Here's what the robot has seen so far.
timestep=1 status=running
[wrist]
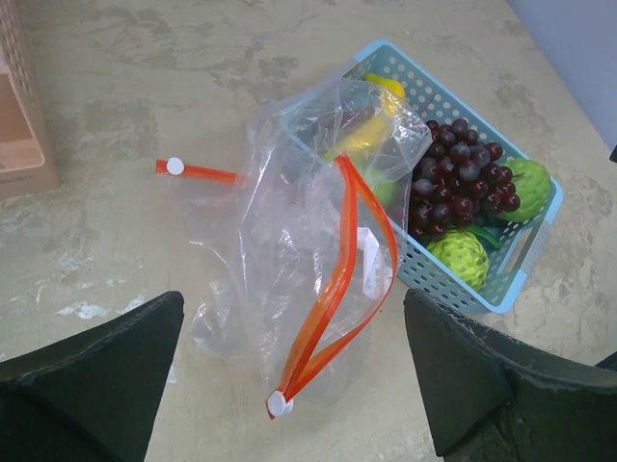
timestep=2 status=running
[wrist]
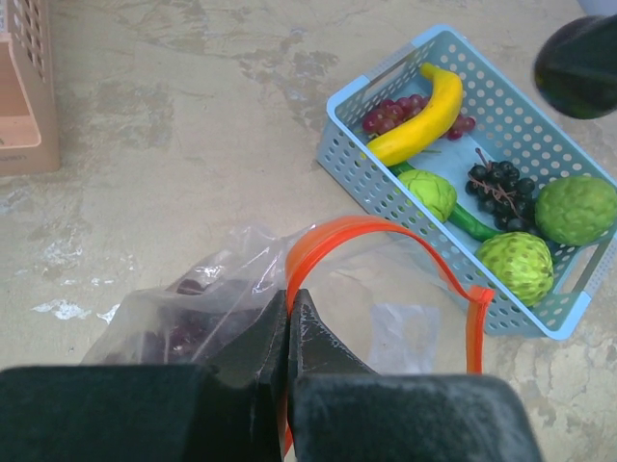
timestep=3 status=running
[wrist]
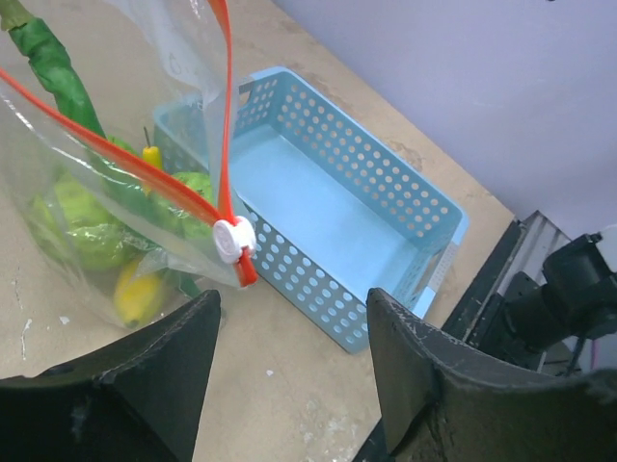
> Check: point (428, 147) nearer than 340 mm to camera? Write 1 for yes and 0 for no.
0
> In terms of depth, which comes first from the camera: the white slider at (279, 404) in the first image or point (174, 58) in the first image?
The white slider at (279, 404) in the first image
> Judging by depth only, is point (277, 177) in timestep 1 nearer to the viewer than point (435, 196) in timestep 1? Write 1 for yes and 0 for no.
1
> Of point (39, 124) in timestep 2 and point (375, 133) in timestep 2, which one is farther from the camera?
Point (375, 133) in timestep 2
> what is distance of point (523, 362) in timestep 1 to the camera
84 mm
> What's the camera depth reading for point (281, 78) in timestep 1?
503 mm
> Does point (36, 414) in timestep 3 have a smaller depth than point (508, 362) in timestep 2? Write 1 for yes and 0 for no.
1
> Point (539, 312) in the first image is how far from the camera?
474 mm
